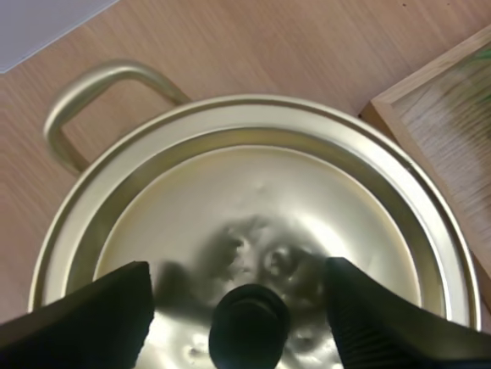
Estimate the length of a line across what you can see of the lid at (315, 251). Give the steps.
Physical span: about 16.3 cm
Edges: (41, 251), (466, 251)
Apparent span = 466 - 41 = 425 px
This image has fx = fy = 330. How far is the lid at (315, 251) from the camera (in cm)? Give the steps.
Distance from the camera = focal length * physical span / apparent span = 330 * 16.3 / 425 = 12.7 cm
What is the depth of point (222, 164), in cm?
13.7
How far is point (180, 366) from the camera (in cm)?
12.5
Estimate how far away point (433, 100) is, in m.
0.197
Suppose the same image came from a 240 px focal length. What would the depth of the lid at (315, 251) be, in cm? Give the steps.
Distance from the camera = focal length * physical span / apparent span = 240 * 16.3 / 425 = 9.2 cm
